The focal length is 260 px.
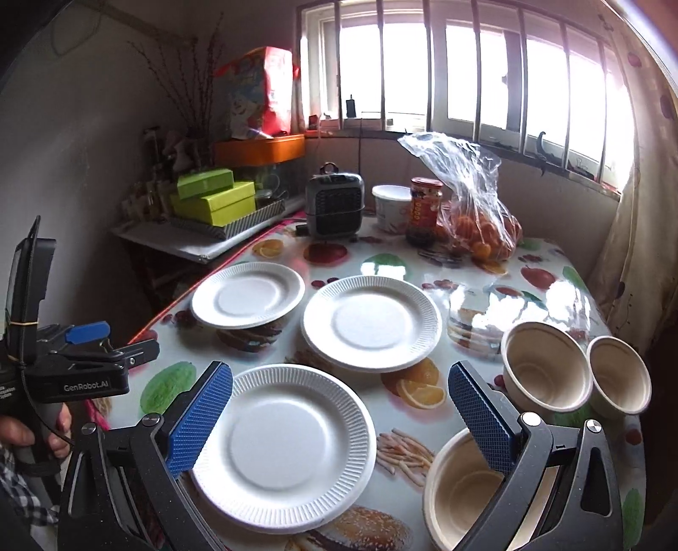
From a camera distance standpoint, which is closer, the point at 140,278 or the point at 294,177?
the point at 294,177

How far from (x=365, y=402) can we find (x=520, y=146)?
748mm

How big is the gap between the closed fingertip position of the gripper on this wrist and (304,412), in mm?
138

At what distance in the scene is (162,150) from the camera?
814 millimetres

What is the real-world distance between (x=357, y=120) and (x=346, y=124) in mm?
41

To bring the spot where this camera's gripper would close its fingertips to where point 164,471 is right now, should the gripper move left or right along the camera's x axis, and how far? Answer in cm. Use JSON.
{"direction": "left", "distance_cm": 4.5}

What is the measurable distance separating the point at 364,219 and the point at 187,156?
77.4 centimetres

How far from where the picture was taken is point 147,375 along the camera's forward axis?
0.26 metres

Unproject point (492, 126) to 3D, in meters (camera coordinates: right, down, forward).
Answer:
(0.451, -0.472, 0.556)

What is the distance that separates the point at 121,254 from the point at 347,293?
106.6 centimetres

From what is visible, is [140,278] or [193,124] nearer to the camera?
[193,124]

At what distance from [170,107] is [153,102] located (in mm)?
92

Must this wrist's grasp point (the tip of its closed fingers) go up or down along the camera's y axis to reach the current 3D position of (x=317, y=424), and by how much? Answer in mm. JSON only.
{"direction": "down", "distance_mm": 92}

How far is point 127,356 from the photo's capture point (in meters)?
0.14

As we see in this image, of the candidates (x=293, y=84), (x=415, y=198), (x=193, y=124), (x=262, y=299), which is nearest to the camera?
(x=262, y=299)

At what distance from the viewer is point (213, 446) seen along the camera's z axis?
194 millimetres

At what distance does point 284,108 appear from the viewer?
2.212 ft

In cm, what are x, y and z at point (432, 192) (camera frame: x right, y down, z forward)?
(17.8, -18.1, 44.9)

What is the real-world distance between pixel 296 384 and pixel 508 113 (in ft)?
2.93

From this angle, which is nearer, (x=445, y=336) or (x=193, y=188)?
(x=445, y=336)

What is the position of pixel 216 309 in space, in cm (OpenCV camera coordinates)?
(-17.8, 3.0, 35.2)

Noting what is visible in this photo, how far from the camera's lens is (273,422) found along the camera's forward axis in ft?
0.73

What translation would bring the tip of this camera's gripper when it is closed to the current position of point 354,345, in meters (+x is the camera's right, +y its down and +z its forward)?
(0.018, 0.030, 0.170)

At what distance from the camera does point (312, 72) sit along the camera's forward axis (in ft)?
2.26

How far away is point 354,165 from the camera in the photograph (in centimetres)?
76.1

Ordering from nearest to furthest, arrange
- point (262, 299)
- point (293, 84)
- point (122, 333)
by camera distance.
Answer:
point (262, 299) → point (293, 84) → point (122, 333)

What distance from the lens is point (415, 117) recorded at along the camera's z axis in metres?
0.62
